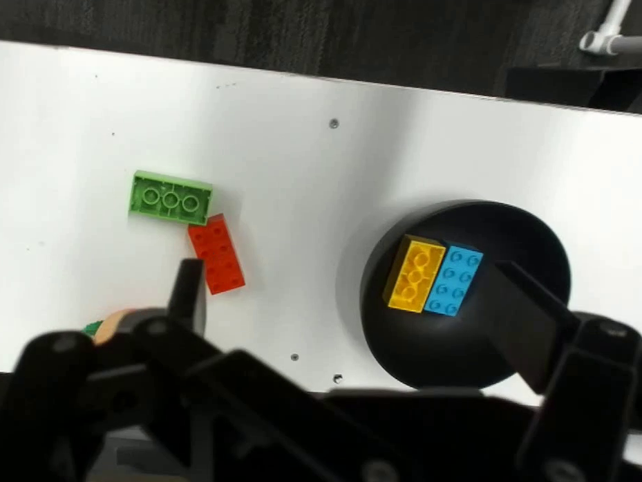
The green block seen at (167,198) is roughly 3.5 cm across.
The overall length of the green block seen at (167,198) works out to 6.5 cm.
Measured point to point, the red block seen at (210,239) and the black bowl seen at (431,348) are 22.5 cm apart.
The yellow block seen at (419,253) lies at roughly 43.4 cm from the camera.
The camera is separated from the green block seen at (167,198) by 41.9 cm.
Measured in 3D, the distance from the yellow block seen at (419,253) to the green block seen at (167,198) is 21.9 cm.
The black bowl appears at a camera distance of 46.3 cm.
